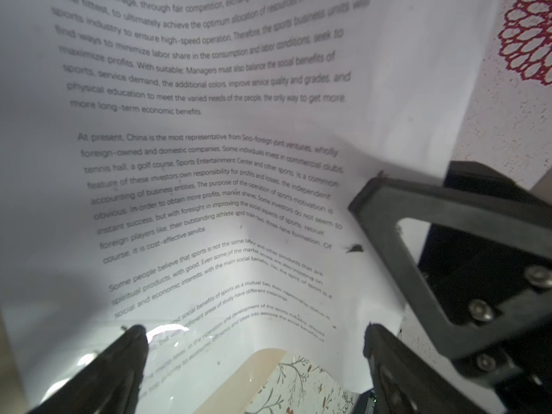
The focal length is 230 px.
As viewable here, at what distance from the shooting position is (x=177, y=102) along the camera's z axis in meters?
0.119

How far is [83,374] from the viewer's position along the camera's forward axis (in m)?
0.062

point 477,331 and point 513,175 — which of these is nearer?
point 477,331

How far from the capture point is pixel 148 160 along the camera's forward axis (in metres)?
0.111

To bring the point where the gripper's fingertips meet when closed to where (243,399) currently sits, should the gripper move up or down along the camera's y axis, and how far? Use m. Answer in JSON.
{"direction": "down", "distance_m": 0.086}

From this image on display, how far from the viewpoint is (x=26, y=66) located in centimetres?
7.6

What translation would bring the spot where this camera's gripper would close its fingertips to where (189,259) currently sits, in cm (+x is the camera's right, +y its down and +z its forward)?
(-4.3, -2.2, 3.9)

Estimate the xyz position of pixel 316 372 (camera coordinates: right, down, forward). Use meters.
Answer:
(0.046, 0.178, 0.271)

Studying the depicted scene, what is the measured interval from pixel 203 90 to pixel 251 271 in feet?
0.374

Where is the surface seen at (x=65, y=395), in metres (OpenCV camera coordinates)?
(-0.056, 0.047, 0.057)

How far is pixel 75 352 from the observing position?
3.64 inches

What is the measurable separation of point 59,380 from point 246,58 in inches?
6.18

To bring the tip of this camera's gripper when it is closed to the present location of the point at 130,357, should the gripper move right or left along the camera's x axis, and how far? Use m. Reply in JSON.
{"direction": "left", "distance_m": 0.043}

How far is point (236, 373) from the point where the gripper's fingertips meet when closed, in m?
0.098

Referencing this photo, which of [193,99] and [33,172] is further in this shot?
[193,99]

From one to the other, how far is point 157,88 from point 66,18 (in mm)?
38

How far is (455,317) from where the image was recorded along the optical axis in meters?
0.098

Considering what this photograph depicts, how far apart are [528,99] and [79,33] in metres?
0.708

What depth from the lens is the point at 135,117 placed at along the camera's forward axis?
0.105 m

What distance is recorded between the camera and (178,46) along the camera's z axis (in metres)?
0.114

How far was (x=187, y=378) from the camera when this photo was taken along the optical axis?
13.6cm

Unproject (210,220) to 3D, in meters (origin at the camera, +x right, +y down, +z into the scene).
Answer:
(-0.041, 0.008, 0.142)

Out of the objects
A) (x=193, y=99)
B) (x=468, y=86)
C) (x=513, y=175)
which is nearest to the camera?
(x=468, y=86)

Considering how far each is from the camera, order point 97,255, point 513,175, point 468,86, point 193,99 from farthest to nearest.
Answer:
point 513,175 > point 193,99 > point 97,255 > point 468,86

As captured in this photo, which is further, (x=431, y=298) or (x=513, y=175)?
(x=513, y=175)

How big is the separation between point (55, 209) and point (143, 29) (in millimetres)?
85

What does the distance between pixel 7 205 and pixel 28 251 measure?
0.056 feet
